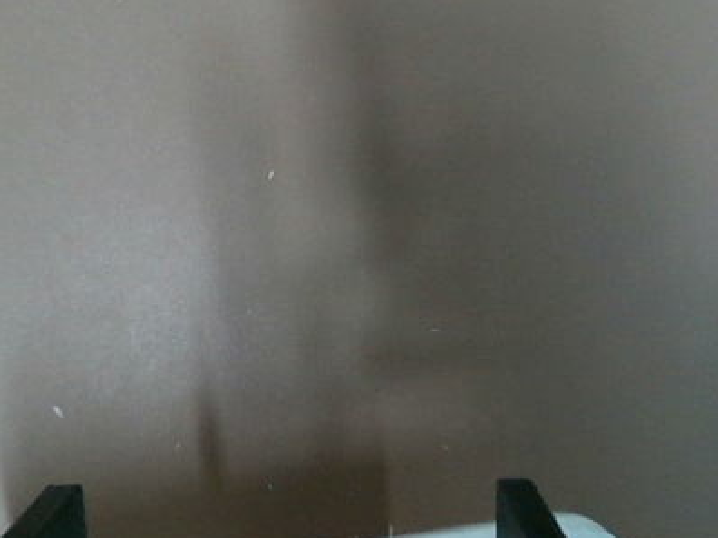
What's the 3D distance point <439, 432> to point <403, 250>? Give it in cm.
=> 8.8 centimetres
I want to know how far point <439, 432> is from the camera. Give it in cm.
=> 33.6 centimetres
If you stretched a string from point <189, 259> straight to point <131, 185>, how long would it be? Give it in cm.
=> 4.3 centimetres
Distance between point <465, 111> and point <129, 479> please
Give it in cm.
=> 23.0 centimetres
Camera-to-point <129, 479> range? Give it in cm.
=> 32.1 centimetres
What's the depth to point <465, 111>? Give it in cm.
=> 32.8 centimetres
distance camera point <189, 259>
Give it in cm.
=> 31.8 centimetres
